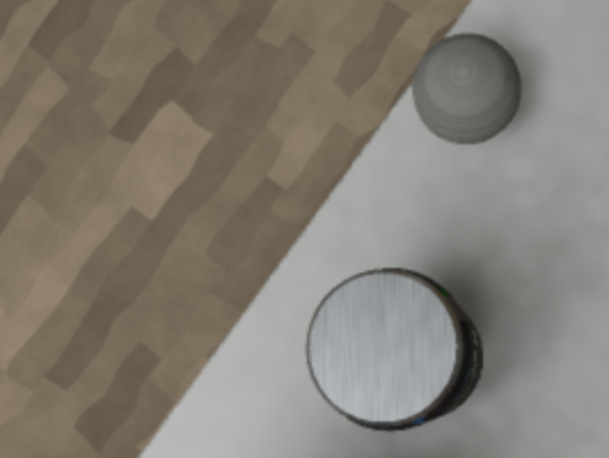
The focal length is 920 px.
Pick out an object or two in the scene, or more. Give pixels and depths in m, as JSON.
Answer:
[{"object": "ball", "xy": [465, 88], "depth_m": 0.454}, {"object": "jar", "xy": [392, 349], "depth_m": 0.352}]

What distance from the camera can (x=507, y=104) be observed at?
461 millimetres

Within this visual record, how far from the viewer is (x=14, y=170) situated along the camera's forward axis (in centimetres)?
133.4

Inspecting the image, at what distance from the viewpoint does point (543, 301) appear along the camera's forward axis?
0.482 m

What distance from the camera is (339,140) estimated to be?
4.047 feet

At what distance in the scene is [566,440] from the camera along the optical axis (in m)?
0.467
